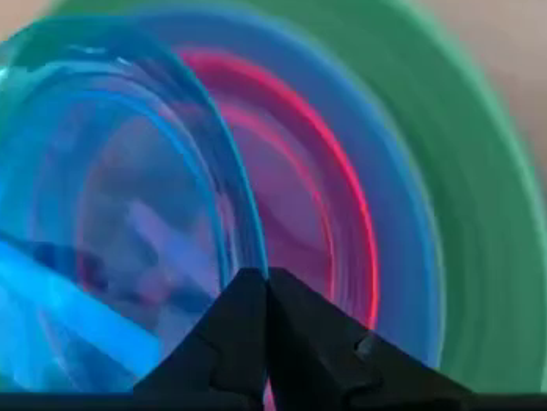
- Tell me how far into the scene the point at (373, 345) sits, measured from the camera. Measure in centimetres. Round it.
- 7 centimetres
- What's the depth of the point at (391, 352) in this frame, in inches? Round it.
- 3 inches
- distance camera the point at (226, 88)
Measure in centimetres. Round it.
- 19 centimetres
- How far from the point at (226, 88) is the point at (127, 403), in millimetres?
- 170 millimetres
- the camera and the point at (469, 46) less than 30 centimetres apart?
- yes
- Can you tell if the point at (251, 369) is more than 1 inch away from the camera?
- yes
